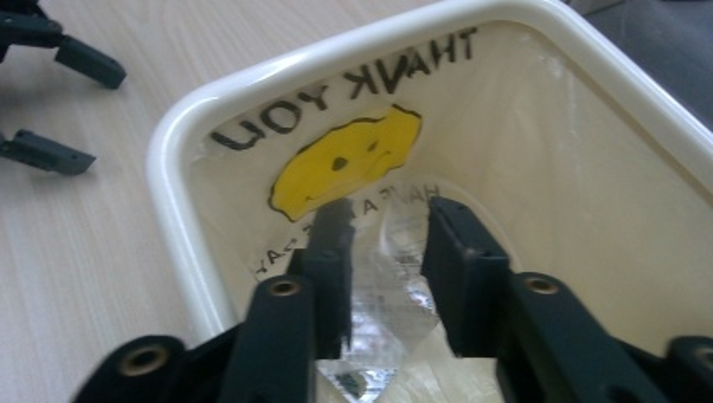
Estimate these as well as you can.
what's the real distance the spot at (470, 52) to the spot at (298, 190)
About 9.7 centimetres.
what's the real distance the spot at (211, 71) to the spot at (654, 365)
About 32.0 centimetres.
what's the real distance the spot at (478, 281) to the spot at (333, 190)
About 12.1 centimetres.
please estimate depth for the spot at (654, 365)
About 6.0 centimetres.
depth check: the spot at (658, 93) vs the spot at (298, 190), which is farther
The spot at (298, 190).
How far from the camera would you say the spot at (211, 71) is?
About 29.8 centimetres.
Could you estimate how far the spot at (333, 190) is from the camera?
About 18.8 centimetres.
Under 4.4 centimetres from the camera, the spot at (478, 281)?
No.
